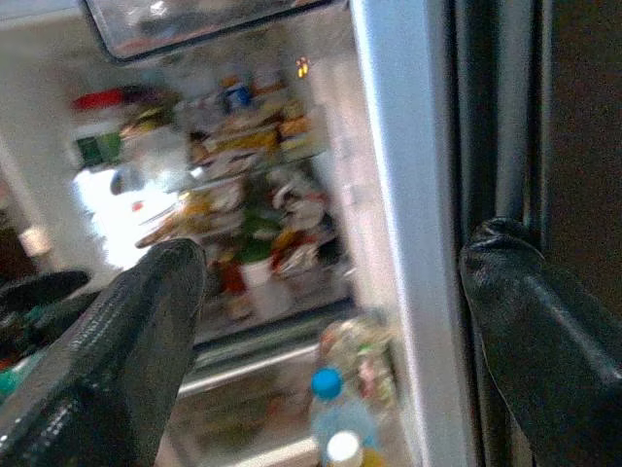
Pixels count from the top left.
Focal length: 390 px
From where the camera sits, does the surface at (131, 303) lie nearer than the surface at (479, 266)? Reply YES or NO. YES
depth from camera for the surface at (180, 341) 8.1 centimetres
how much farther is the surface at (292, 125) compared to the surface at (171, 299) 75.7 centimetres
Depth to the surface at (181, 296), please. 8.1 centimetres
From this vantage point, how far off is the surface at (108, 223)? 78.7 centimetres
